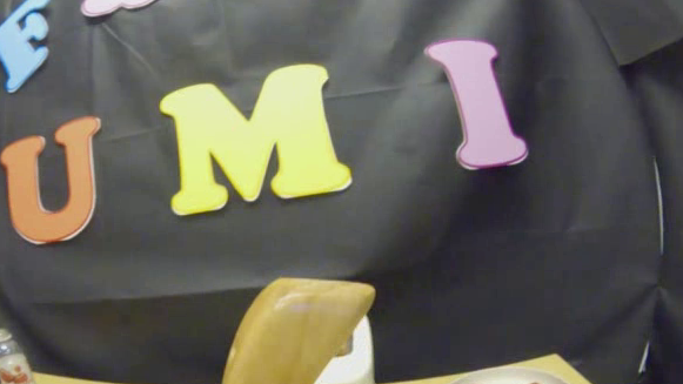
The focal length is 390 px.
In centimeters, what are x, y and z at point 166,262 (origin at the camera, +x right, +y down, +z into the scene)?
(-33.3, 14.9, 64.8)

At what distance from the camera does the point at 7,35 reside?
654mm

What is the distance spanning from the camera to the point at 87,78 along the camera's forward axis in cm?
67.6

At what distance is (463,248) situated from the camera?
0.668m

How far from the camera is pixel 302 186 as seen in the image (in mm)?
680

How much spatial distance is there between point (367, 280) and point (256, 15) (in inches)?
25.49

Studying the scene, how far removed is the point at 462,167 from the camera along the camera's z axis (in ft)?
2.196

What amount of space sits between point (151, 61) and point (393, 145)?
53.8cm

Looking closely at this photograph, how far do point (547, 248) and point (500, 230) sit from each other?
120 millimetres

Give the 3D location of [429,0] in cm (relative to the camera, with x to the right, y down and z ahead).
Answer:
(22.2, -47.6, 70.9)

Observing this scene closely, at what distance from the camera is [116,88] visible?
2.248 feet

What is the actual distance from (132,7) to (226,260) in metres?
0.712

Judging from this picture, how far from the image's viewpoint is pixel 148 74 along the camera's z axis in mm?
692

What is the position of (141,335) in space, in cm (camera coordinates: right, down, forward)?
(-39.5, 32.5, 62.2)

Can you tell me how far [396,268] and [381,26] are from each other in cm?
54.3

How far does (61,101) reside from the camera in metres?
0.668

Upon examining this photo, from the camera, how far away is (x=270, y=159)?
690 millimetres

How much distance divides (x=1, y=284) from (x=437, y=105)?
41.84 inches
